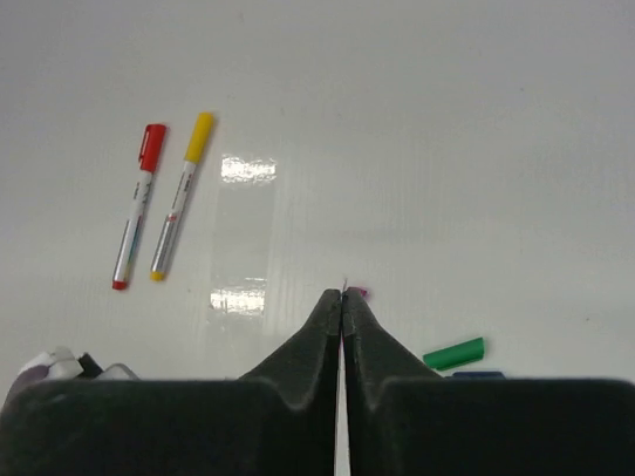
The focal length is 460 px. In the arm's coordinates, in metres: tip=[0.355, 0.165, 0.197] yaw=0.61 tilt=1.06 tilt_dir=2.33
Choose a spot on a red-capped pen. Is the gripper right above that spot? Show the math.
Red-capped pen: at (151, 147)
Where the gripper would land: (408, 309)
Gap right in the picture ≈ -0.208 m
Gap up in the picture ≈ 0.134 m
Picture right, in the arm's axes = (cos(yaw), sin(yaw)) = (cos(0.61), sin(0.61)) = (0.820, 0.573)
Picture up, in the arm's axes = (-sin(yaw), cos(yaw)) = (-0.573, 0.820)
Move = gap right * picture right + gap up * picture up = -0.208 * (0.820, 0.573) + 0.134 * (-0.573, 0.820) = (-0.247, -0.009) m
Target = tip + move = (0.355, 0.165) + (-0.247, -0.009) = (0.108, 0.156) m
Distance to move = sqrt((-0.247)^2 + (-0.009)^2) = 0.247 m
Lined up (within 0.02 m)? 0.247 >= 0.02, so no
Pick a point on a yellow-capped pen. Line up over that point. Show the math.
Yellow-capped pen: at (203, 127)
Where the gripper would land: (408, 309)
Gap right in the picture ≈ -0.161 m
Gap up in the picture ≈ 0.148 m
Picture right, in the arm's axes = (cos(yaw), sin(yaw)) = (cos(0.61), sin(0.61)) = (0.820, 0.573)
Picture up, in the arm's axes = (-sin(yaw), cos(yaw)) = (-0.573, 0.820)
Move = gap right * picture right + gap up * picture up = -0.161 * (0.820, 0.573) + 0.148 * (-0.573, 0.820) = (-0.217, 0.029) m
Target = tip + move = (0.355, 0.165) + (-0.217, 0.029) = (0.138, 0.194) m
Distance to move = sqrt((-0.217)^2 + 0.029^2) = 0.219 m
Lined up before moving (within 0.02 m)? 0.219 >= 0.02, so no
